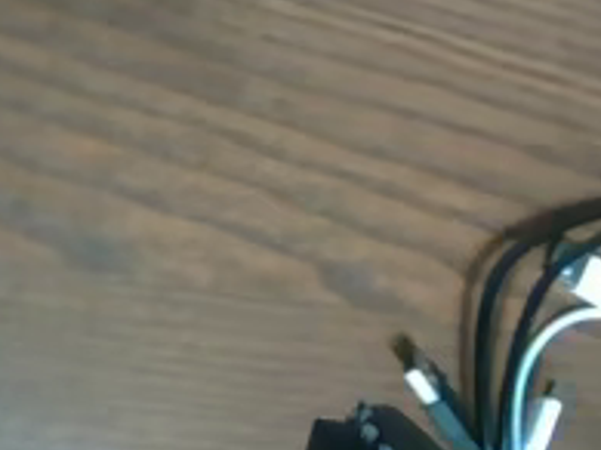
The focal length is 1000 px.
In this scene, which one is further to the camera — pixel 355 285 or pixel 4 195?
pixel 355 285

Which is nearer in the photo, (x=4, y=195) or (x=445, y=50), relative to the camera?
(x=4, y=195)

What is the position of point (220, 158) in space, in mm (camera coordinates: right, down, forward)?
(-24, -20, 299)

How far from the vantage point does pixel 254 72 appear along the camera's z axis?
30.4 centimetres

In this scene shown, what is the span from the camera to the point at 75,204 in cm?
27.7

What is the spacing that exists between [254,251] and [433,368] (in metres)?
0.070

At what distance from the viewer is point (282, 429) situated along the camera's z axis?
1.005 ft

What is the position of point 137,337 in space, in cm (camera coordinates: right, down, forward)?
(-4.7, 3.2, 28.6)

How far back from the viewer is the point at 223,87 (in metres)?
0.300

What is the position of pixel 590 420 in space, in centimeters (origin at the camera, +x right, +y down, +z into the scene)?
(9.2, 6.3, 36.0)

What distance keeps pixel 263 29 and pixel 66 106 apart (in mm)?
68

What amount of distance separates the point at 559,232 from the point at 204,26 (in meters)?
0.140

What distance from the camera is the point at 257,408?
303mm

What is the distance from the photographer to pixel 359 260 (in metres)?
0.320

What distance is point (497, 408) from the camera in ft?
1.116

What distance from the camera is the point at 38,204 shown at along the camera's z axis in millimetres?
272

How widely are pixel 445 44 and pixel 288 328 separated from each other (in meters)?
0.108

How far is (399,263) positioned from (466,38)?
79 millimetres

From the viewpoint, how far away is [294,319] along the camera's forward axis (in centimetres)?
30.9
